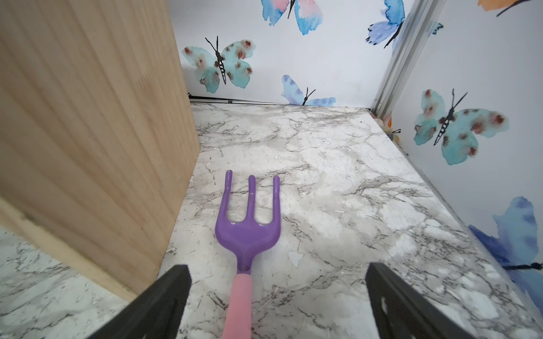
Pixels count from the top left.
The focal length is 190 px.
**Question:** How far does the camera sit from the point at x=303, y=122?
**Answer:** 0.38 m or so.

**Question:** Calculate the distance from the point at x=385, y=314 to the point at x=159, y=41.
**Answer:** roughly 0.24 m

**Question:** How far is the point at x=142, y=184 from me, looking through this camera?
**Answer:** Approximately 0.15 m.

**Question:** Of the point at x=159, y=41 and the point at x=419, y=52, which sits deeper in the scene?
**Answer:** I'd go with the point at x=419, y=52.

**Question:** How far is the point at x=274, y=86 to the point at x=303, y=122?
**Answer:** About 0.13 m apart.

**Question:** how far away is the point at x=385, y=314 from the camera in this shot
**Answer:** 0.08 m from the camera.

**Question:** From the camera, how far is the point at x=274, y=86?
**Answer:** Its depth is about 0.45 m.

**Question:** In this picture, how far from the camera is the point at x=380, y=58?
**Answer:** Close to 0.41 m.

